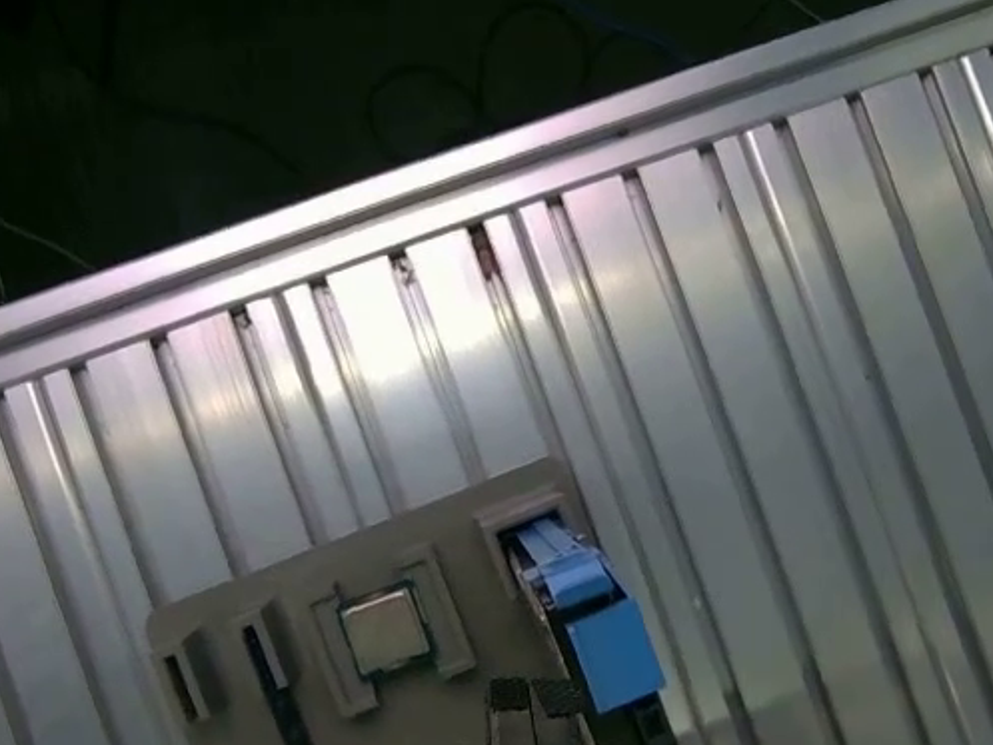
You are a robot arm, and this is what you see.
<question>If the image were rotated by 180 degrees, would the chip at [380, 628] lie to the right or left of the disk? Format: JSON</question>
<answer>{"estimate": "right"}</answer>
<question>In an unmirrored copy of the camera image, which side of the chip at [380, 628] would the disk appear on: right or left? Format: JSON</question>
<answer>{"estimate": "right"}</answer>
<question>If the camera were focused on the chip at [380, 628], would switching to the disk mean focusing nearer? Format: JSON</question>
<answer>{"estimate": "yes"}</answer>
